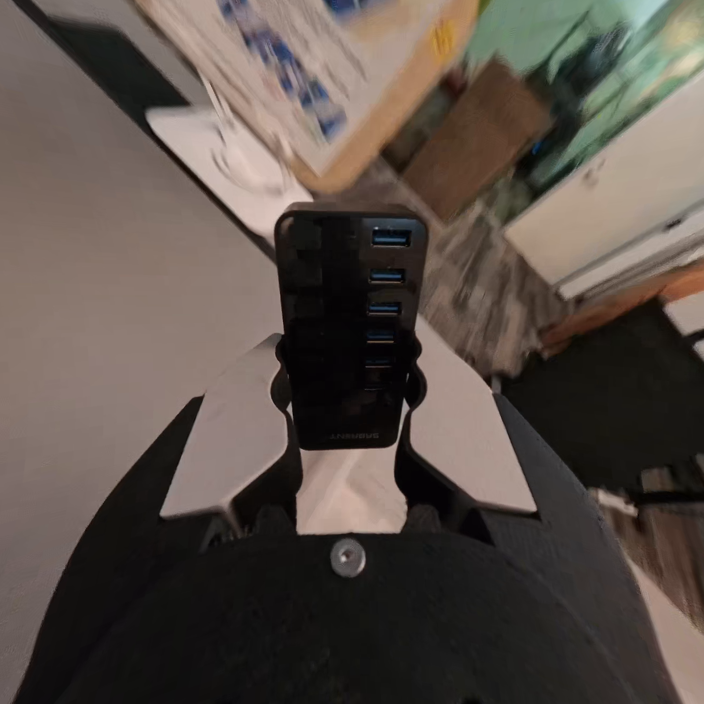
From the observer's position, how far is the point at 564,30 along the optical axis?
432.0 cm

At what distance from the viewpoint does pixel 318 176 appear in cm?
34.1

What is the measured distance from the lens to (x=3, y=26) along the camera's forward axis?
354mm

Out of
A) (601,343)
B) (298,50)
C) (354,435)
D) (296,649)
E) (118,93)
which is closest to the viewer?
(296,649)

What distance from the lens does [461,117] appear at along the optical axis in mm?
2099

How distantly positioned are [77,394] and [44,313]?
81 millimetres

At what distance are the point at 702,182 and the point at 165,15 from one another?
4194 mm

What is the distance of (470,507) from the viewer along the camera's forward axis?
0.06 meters

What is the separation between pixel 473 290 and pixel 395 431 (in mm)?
2552

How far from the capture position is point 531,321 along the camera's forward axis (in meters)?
2.81

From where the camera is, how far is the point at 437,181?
2.40 m

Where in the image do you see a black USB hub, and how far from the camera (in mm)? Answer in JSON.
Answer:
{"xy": [352, 304], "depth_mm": 104}

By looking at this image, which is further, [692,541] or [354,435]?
[692,541]

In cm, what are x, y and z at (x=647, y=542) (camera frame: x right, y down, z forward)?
(221.6, 142.5, 221.3)

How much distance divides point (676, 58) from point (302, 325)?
5.32m

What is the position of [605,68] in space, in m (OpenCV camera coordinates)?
(3.308, -3.705, 3.859)

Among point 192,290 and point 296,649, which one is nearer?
point 296,649

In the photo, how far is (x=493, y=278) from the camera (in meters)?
2.76
